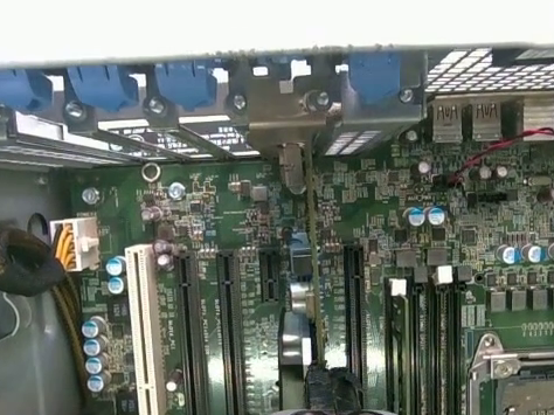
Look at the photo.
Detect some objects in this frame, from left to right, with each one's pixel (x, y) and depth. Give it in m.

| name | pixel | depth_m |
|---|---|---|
| white power connector | [84, 248] | 0.205 |
| blue capacitor | [95, 326] | 0.220 |
| blue plastic latch | [109, 88] | 0.100 |
| blue capacitor | [116, 285] | 0.219 |
| blue capacitor | [116, 265] | 0.218 |
| blue plastic latch | [192, 85] | 0.101 |
| black memory slot | [269, 260] | 0.223 |
| black memory slot | [353, 254] | 0.223 |
| blue plastic latch | [375, 77] | 0.102 |
| blue capacitor | [509, 255] | 0.220 |

